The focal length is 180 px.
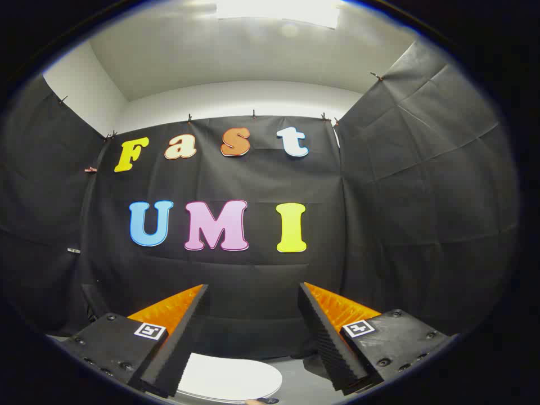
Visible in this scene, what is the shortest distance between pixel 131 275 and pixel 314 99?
2.758m

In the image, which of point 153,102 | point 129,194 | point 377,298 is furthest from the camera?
point 153,102

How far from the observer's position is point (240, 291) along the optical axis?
89.1 cm

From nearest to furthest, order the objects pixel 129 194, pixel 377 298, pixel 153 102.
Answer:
pixel 377 298 → pixel 129 194 → pixel 153 102

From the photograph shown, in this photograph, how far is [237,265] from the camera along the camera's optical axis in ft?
3.052

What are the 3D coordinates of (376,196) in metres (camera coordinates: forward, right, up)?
(0.823, 0.556, 0.041)

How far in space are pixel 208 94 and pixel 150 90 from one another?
1.045 m

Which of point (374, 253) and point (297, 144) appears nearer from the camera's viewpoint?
point (374, 253)

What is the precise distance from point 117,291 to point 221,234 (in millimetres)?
986

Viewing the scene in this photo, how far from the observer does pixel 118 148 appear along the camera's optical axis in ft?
3.478

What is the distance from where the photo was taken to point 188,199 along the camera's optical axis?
101.3 cm

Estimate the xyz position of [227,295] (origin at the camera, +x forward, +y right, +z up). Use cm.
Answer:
(88.0, -23.1, -60.3)

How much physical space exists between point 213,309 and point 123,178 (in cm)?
120.9

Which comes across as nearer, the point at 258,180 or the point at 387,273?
the point at 387,273

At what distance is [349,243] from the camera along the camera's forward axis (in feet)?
3.123

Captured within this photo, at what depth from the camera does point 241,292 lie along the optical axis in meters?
0.891

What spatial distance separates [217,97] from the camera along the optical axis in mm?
1785

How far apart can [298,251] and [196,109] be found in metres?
1.968

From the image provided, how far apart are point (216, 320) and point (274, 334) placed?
0.375 m

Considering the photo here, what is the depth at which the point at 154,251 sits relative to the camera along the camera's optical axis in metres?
0.904

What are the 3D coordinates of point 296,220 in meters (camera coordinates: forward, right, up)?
(1.014, 0.149, -0.114)

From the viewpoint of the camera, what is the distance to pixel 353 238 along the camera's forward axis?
92.7 centimetres

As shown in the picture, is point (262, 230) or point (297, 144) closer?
point (262, 230)
